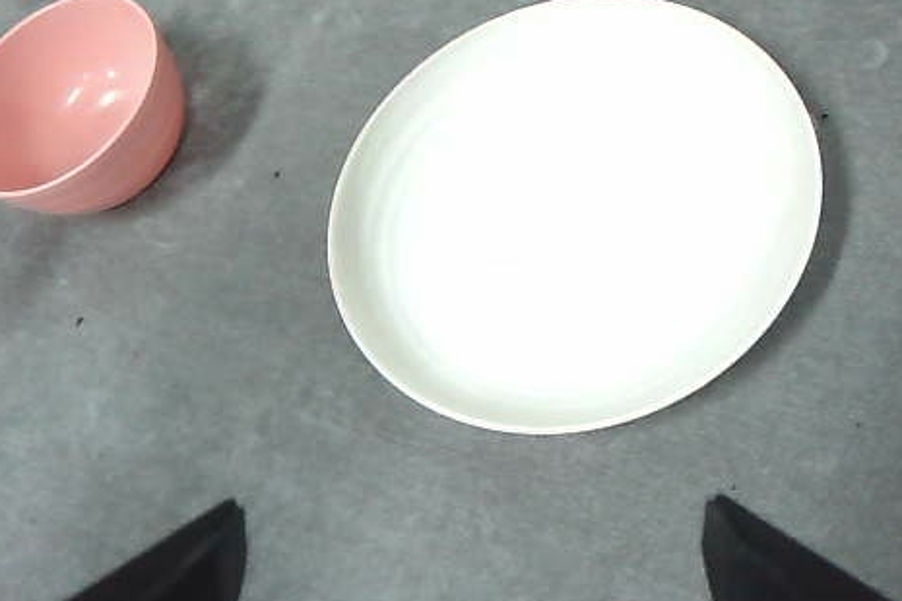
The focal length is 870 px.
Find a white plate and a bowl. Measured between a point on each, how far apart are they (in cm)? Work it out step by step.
White plate: pixel (575, 208), depth ~ 37.3 cm
Bowl: pixel (70, 111), depth ~ 48.2 cm
Offset in the image plane ~ 27.2 cm
Depth offset = 48.2 - 37.3 = 10.9 cm
Straight-line distance = sqrt(offset in the image plane**2 + depth offset**2) = sqrt(27.2**2 + 10.9**2) = 29.3 cm
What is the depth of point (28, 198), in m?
0.403
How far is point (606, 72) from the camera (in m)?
0.391
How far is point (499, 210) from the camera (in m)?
0.383
